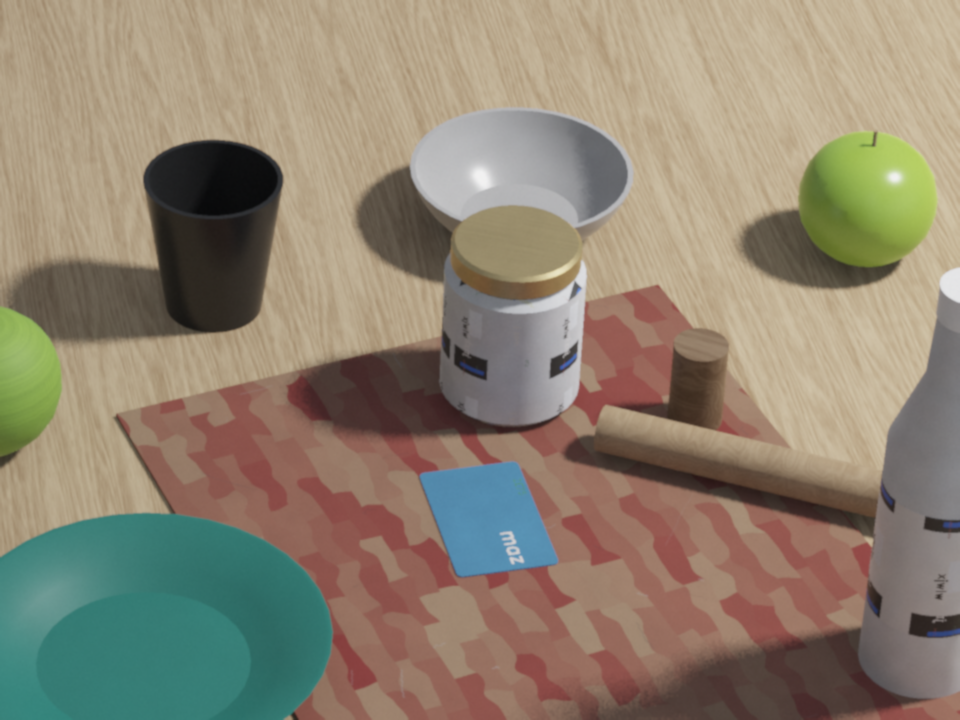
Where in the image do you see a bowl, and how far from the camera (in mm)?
(522, 167), 2215 mm

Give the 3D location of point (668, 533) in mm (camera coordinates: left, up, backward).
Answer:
(-98, -90, -1965)

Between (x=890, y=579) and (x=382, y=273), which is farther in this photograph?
(x=382, y=273)

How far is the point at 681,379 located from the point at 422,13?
1.454 ft

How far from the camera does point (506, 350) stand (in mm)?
1993

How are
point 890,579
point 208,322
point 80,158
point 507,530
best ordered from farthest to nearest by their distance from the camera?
point 80,158, point 208,322, point 507,530, point 890,579

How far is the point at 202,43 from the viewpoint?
2.328m

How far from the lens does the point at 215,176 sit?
210.0 cm

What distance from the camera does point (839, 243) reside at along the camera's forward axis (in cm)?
213.4

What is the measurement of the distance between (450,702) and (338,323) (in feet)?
1.045

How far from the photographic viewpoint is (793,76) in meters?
2.325

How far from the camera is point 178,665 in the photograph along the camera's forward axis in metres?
1.862

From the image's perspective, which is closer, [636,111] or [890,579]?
[890,579]

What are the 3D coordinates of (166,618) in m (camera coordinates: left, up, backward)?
(0.157, -0.129, -1.890)

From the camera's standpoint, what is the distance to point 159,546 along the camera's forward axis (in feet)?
6.289

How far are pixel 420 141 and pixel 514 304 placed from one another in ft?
0.761

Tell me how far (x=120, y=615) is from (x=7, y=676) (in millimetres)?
75

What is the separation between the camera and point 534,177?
221.3cm

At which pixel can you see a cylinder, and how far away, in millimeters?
[698,378], 2008 millimeters
